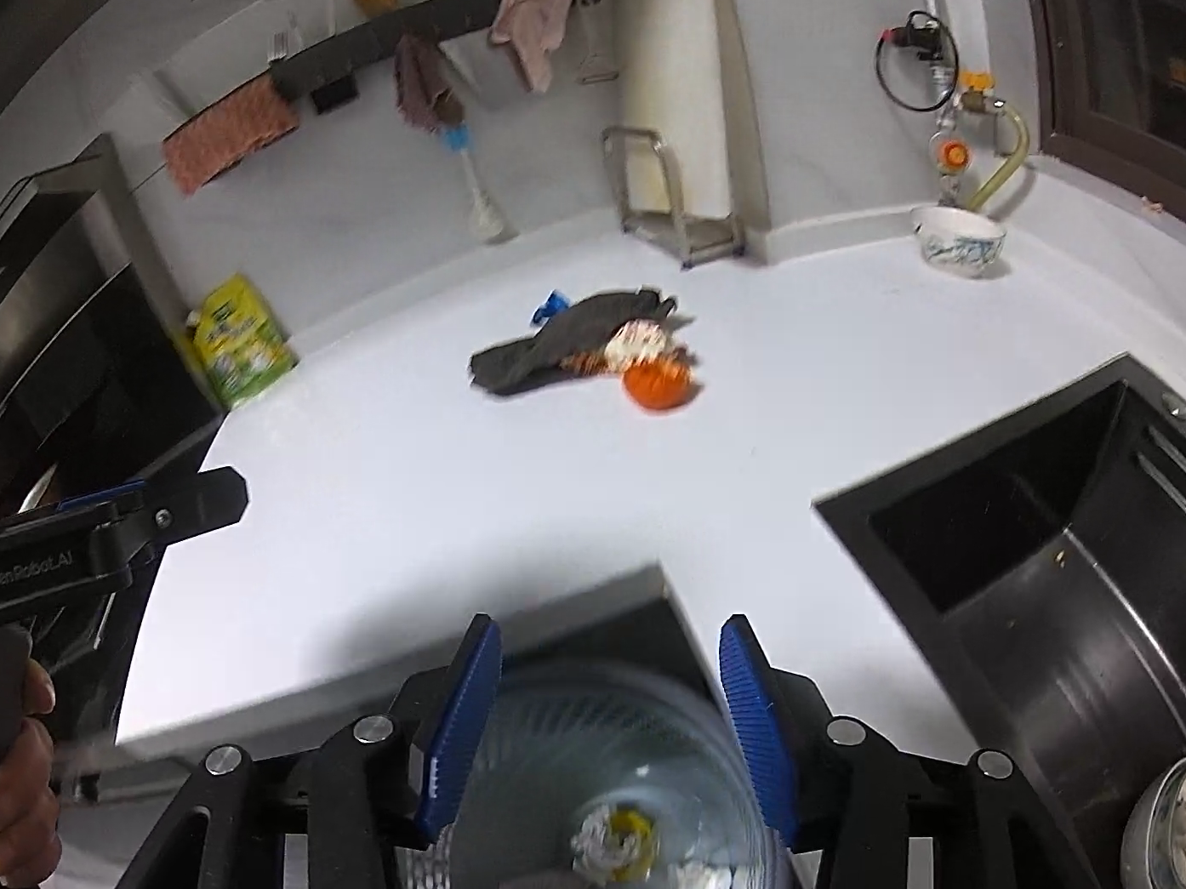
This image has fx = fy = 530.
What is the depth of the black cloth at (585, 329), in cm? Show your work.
Physical size ≈ 17.8 cm
Edge pixels: (477, 385), (659, 292)
Size in the image = √((659 − 477)² + (385 − 292)²) = 204 px
Depth = focal length × physical size / size in the image = 530 × 17.8 / 204 = 46.2 cm
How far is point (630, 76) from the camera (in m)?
0.487
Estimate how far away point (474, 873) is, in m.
0.343
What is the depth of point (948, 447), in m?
0.295
